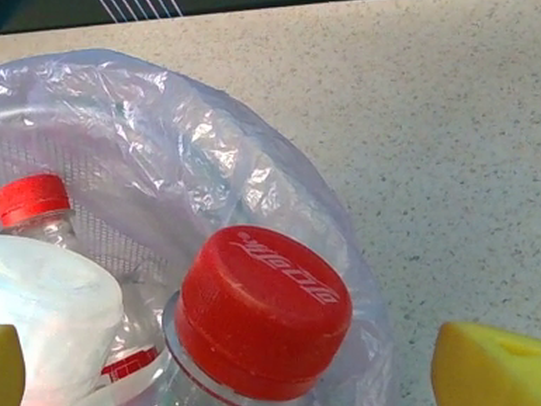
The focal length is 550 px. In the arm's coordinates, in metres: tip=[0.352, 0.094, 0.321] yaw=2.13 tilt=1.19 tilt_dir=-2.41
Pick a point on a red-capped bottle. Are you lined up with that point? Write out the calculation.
Red-capped bottle: pixel (259, 316)
Going straight down, the gripper lands at: (226, 351)
Offset right in the image ≈ 0.007 m
Offset up in the image ≈ 0.004 m
Image right, in the arm's axes = (cos(yaw), sin(yaw)) = (cos(2.13), sin(2.13)) = (-0.531, 0.848)
Image up, in the arm's axes = (-sin(yaw), cos(yaw)) = (-0.848, -0.531)
Move = offset right · image right + offset up · image up = 0.007 · (-0.531, 0.848) + 0.004 · (-0.848, -0.531) = (-0.007, 0.004) m
Goal = tip + move = (0.352, 0.094) + (-0.007, 0.004) = (0.345, 0.098) m
Length of the move = √((-0.007)² + 0.004²) = 0.008 m
Lined up (within 0.02 m)? 0.008 < 0.02, so yes
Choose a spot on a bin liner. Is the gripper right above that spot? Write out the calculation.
Bin liner: pixel (165, 162)
Going straight down, the gripper lands at: (226, 351)
Offset right in the image ≈ -0.030 m
Offset up in the image ≈ 0.068 m
Image right, in the arm's axes = (cos(yaw), sin(yaw)) = (cos(2.13), sin(2.13)) = (-0.531, 0.848)
Image up, in the arm's axes = (-sin(yaw), cos(yaw)) = (-0.848, -0.531)
Move = offset right · image right + offset up · image up = -0.030 · (-0.531, 0.848) + 0.068 · (-0.848, -0.531) = (-0.042, -0.062) m
Goal = tip + move = (0.352, 0.094) + (-0.042, -0.062) = (0.310, 0.032) m
Length of the move = √((-0.042)² + (-0.062)²) = 0.075 m
Lined up (within 0.02 m)? 0.075 ≥ 0.02, so no
